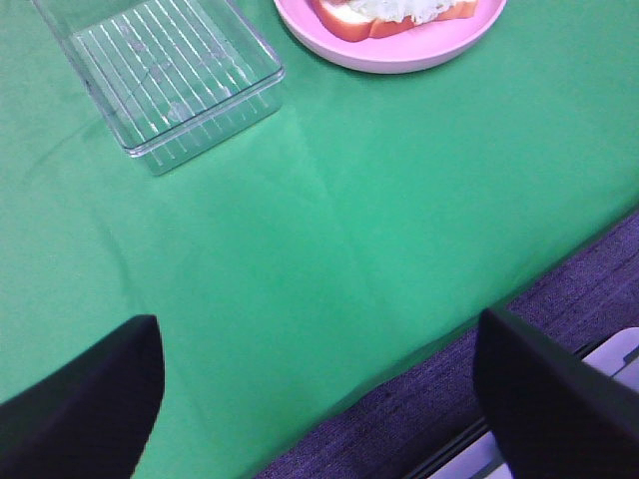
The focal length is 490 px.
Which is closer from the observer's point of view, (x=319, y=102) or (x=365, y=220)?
(x=365, y=220)

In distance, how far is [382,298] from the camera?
0.350 metres

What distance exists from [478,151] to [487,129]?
0.075ft

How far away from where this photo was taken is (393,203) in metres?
0.379

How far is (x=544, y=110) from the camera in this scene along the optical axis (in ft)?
1.349

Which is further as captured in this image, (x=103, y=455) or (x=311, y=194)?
(x=311, y=194)

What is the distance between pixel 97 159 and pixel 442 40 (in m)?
0.308

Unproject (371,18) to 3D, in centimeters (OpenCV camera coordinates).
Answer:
(4.6, -16.9, 42.1)

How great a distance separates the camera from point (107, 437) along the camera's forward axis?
0.301ft

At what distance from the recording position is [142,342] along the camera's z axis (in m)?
0.106

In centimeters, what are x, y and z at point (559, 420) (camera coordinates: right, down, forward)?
(4.1, 3.5, 8.5)

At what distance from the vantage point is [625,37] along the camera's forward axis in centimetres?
44.1

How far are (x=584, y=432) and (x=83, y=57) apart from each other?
46.9cm

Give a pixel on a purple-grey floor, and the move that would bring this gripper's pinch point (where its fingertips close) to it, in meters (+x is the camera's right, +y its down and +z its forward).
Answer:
(449, 399), offset (0.263, 0.330, 0.865)

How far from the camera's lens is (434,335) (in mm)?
344

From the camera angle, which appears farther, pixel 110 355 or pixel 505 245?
pixel 505 245

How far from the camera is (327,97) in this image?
419 millimetres

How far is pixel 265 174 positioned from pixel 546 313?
90.5 cm
